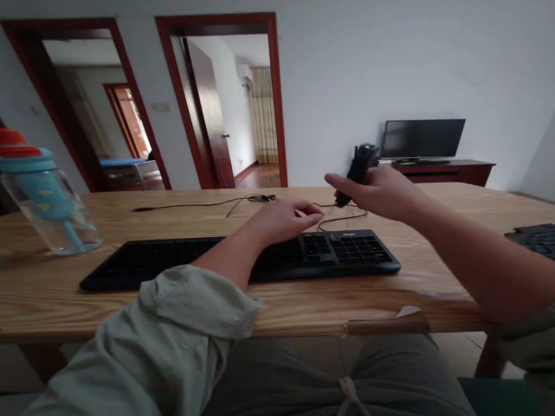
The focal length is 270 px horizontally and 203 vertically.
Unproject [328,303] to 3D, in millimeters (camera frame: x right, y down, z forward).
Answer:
(60, 147, 290)

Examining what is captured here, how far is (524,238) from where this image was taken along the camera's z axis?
1.320ft

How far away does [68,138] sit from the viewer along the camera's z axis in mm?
2943

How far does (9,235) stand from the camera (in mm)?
599

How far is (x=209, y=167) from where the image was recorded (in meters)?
3.010

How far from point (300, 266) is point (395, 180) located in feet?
0.625

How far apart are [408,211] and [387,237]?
197 mm

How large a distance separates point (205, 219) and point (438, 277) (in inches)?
19.26

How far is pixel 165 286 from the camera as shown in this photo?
23.3 centimetres

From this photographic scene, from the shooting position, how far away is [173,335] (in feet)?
0.670

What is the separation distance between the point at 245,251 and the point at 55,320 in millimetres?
229

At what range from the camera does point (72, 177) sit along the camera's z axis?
9.367 ft

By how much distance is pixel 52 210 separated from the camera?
43.6 centimetres

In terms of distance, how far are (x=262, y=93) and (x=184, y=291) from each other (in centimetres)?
624.6

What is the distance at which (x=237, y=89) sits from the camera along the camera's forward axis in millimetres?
5024

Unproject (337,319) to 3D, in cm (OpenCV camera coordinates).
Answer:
(6.4, 15.7, 26.0)

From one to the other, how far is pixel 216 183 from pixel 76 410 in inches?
123.49

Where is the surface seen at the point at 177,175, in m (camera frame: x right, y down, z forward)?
(-1.022, -0.416, 2.957)
